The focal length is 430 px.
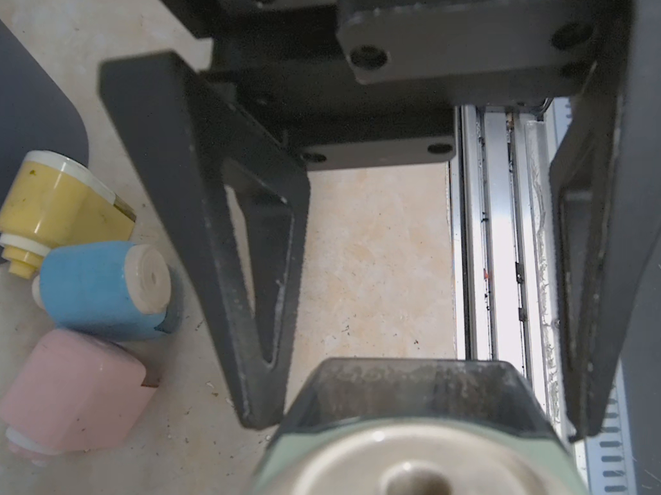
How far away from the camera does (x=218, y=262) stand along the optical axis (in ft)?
0.326

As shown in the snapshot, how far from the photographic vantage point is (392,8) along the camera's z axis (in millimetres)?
77

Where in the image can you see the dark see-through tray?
(412, 391)

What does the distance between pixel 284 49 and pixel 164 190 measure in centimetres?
4.3

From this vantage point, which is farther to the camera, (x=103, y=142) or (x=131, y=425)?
(x=103, y=142)

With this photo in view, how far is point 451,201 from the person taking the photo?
0.401 metres

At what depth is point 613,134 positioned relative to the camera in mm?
75

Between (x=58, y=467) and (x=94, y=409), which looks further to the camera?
(x=58, y=467)

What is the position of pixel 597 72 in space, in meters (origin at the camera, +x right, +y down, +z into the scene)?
(0.055, -0.033, 0.084)

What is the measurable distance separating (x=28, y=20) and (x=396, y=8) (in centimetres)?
55.8

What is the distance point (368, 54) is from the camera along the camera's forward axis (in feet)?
0.294

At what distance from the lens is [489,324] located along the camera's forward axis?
362 millimetres

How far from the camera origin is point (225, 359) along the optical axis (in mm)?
105

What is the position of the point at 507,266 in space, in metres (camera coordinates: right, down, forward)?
(0.163, 0.016, 0.374)

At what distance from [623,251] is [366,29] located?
6.2cm

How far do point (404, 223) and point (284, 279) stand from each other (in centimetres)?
28.1

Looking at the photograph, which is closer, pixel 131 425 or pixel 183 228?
pixel 183 228

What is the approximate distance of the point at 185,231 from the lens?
0.324 ft
